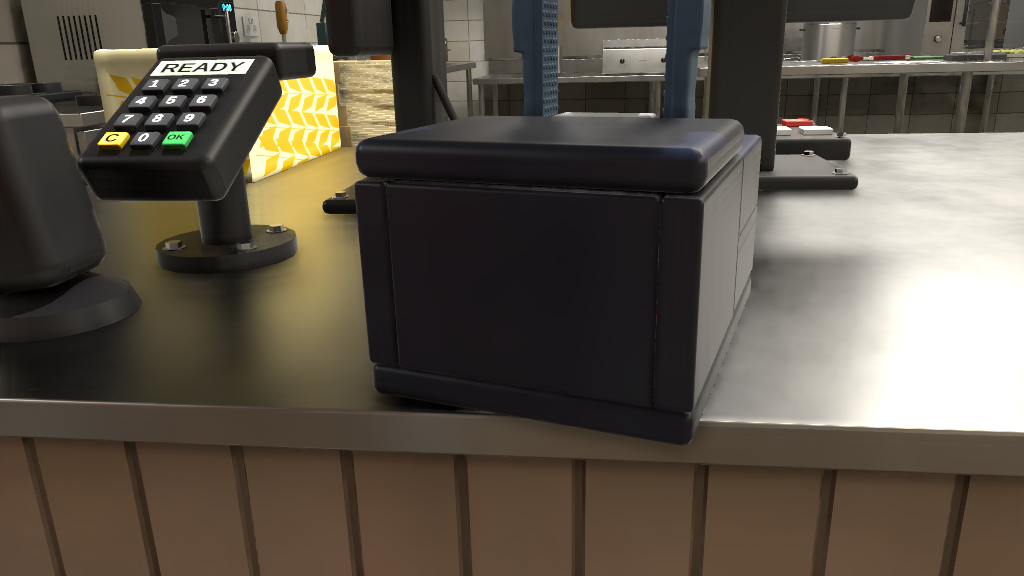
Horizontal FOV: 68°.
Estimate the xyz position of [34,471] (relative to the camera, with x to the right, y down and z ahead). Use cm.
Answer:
(-23.5, 9.0, 37.4)

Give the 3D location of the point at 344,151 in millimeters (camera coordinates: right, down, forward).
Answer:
(-251, -205, 1143)

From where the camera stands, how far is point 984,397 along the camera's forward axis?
0.320 meters

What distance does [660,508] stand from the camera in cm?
33.7

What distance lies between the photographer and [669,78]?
14.13 inches

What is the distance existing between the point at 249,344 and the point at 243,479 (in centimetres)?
7.2

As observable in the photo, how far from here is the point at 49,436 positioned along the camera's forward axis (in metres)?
0.345

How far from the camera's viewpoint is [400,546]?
360 mm

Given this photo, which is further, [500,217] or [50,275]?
[50,275]

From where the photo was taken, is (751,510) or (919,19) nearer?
(751,510)

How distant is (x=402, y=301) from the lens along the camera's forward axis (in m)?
0.315

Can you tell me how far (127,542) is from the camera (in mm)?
379

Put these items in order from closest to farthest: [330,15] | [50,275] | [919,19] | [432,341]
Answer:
[432,341], [50,275], [330,15], [919,19]

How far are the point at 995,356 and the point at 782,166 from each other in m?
0.488

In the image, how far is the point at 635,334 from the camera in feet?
0.913

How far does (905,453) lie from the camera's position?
29.9cm

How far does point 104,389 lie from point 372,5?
1.340 feet

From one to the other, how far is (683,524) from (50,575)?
0.321 metres

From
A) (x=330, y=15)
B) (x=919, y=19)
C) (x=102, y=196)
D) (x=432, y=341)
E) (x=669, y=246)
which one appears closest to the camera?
(x=669, y=246)

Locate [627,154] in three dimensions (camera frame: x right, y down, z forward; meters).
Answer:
(0.040, -0.046, 0.261)

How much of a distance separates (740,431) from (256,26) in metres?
3.764

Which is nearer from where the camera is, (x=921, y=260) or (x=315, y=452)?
(x=315, y=452)

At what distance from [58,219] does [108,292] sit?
0.048m
